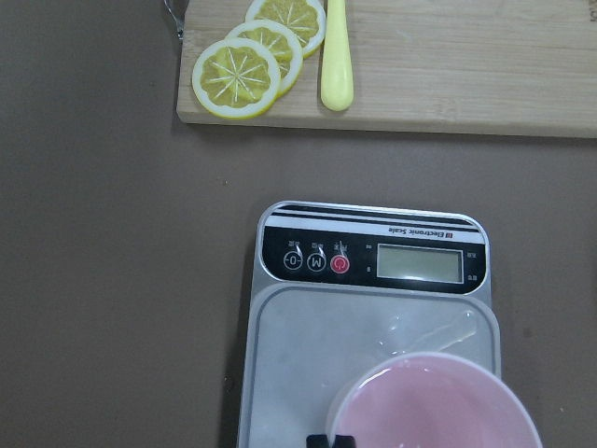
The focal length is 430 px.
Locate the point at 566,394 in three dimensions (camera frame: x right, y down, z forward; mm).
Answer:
(172, 108, 278)

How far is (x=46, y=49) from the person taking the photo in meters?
0.315

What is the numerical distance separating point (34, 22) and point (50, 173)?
120 mm

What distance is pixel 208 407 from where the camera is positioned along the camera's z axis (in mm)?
266

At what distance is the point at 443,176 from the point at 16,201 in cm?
29.2

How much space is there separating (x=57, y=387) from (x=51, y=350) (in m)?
0.023

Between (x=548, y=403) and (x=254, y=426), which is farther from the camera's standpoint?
(x=548, y=403)

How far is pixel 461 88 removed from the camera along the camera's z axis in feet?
1.002

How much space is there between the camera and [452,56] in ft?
1.019

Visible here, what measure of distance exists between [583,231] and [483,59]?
5.55 inches

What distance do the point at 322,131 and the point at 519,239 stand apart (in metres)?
0.156

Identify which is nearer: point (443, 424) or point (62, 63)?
point (443, 424)

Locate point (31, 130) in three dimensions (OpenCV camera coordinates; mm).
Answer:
(-186, -67, 300)

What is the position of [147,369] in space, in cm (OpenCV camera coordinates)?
(-9.4, 8.8, 26.9)

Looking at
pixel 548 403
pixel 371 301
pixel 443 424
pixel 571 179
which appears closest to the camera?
pixel 443 424

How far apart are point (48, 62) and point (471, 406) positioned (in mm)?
350

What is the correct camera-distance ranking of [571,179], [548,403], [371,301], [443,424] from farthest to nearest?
[571,179] > [548,403] > [371,301] > [443,424]

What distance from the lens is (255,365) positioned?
23.8cm

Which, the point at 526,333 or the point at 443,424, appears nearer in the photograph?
the point at 443,424

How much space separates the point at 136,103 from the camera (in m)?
0.309

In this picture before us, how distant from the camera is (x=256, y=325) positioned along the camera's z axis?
24.2 cm

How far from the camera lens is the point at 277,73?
28.9 centimetres

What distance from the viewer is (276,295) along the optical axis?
0.246m
